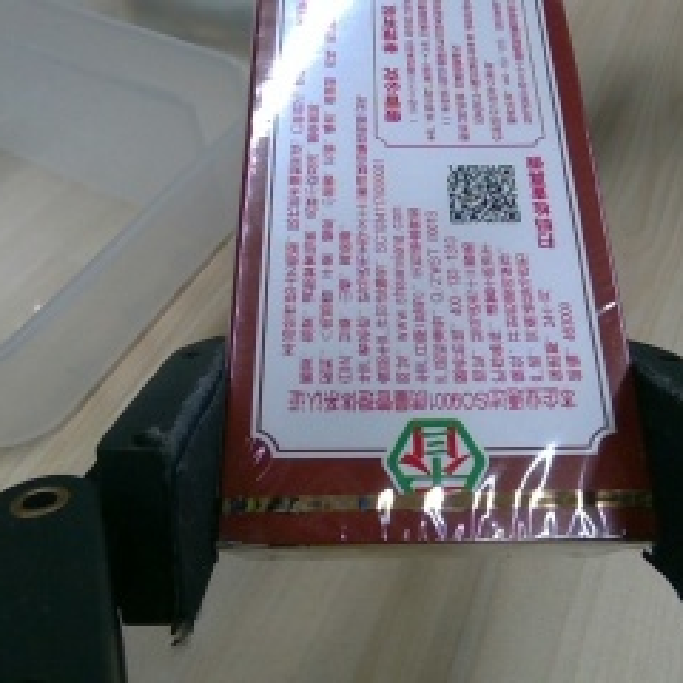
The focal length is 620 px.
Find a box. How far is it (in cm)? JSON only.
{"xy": [436, 419], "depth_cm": 8.6}
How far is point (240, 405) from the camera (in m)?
0.086
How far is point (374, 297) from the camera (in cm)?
9.2
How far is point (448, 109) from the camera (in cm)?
10.8
